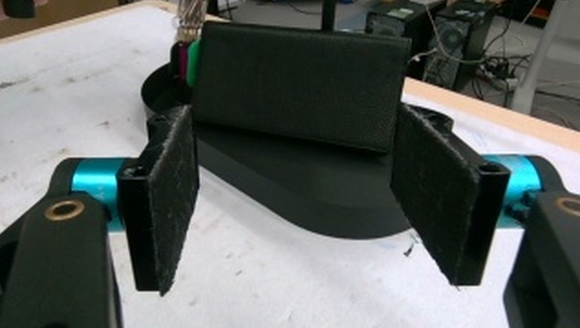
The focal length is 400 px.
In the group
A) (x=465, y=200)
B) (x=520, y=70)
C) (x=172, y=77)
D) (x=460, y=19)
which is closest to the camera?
(x=465, y=200)

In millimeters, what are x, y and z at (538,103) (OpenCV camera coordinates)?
(1012, -248, 1682)

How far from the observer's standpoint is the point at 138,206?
0.078 metres

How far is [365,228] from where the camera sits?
0.865 feet

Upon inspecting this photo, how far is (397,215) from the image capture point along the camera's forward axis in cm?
26.1

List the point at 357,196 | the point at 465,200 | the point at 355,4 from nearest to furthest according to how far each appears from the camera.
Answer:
the point at 465,200 → the point at 357,196 → the point at 355,4

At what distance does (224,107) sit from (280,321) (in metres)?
0.204

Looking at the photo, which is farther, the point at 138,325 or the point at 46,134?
the point at 46,134

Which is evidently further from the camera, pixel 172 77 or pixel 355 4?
pixel 355 4

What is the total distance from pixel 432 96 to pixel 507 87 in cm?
155.1

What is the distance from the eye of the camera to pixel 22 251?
0.199 feet

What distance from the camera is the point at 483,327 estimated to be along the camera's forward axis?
225 mm

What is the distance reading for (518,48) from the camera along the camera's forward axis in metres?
2.071

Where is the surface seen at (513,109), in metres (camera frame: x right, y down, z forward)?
(0.841, -0.209, 1.554)

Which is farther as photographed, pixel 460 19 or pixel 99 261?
pixel 460 19

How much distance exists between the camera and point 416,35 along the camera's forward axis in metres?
1.606

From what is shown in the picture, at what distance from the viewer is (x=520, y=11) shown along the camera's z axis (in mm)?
2416

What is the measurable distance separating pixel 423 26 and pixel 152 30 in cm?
131.9

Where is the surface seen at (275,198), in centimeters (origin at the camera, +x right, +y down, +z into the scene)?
(-1.1, 2.4, 27.7)

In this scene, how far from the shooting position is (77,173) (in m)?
0.084

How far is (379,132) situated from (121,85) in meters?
0.292

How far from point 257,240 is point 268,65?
161mm

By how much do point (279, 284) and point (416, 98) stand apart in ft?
0.919
